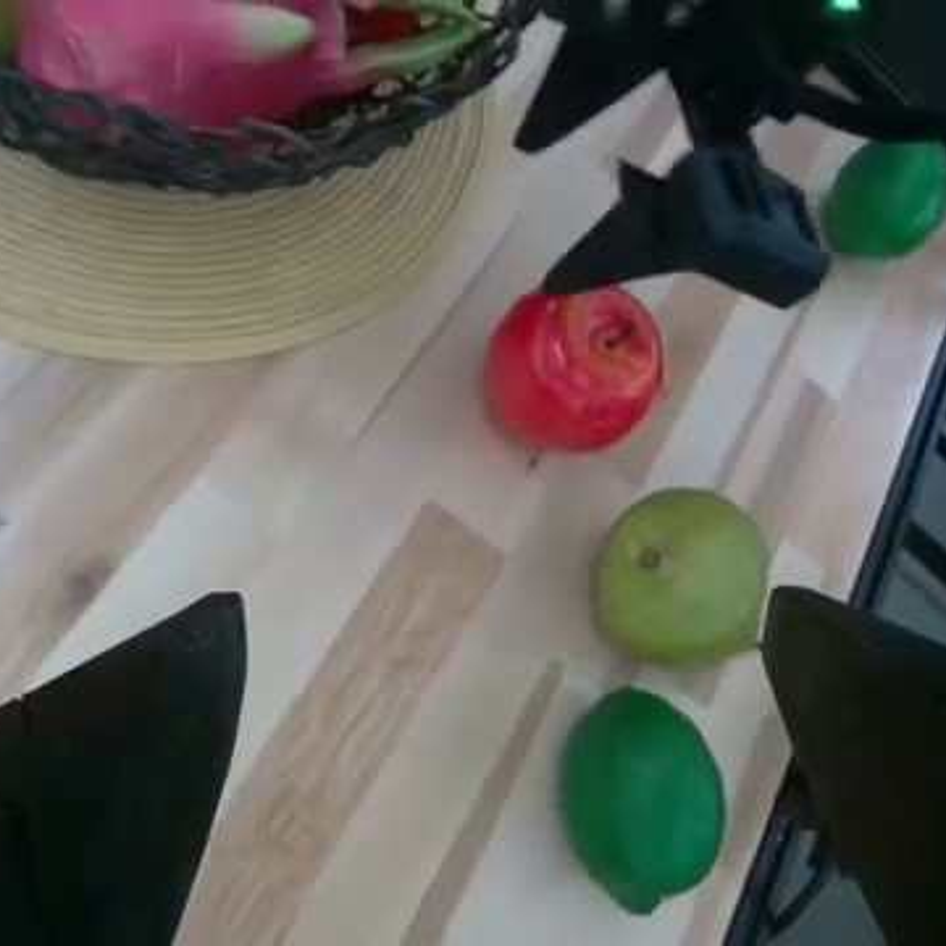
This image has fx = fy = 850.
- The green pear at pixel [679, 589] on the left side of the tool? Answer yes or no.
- No.
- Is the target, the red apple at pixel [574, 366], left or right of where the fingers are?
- Right.
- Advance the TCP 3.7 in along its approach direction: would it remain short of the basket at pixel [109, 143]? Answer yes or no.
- Yes.
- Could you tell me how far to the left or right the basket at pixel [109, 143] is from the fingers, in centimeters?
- 12.0 cm to the left.
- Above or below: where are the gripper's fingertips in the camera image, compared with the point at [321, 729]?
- Above.
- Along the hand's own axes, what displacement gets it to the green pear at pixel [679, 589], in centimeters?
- 9.6 cm to the right / 11.1 cm down / 22.9 cm forward.
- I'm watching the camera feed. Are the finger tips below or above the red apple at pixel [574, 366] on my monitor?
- Below.
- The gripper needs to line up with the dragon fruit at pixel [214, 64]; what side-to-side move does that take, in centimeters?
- 8.4 cm to the left.
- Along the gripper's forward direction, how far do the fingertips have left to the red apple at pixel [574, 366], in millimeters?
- 263 mm.
